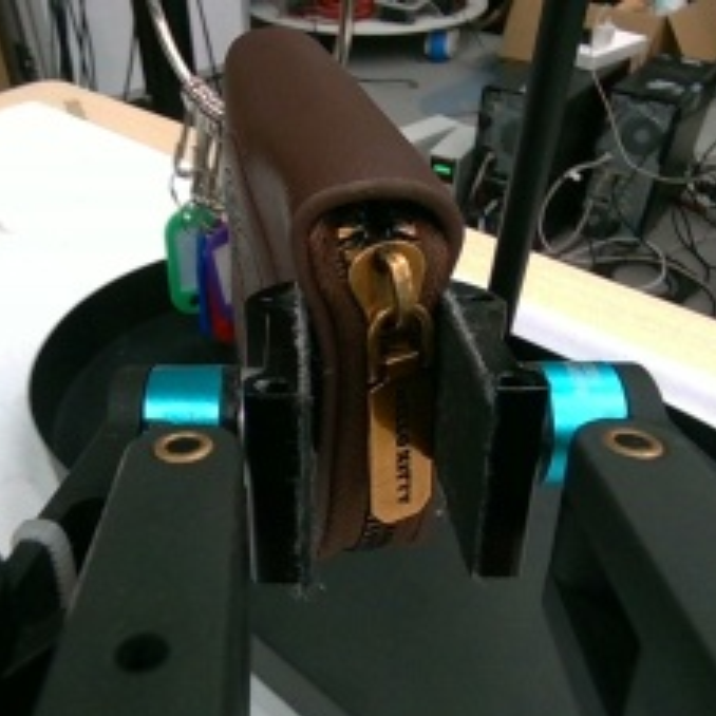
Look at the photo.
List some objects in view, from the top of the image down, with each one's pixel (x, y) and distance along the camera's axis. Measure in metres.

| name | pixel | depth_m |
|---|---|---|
| black computer tower | [502, 106] | 1.392 |
| green key tag | [191, 223] | 0.266 |
| blue key tag | [217, 312] | 0.280 |

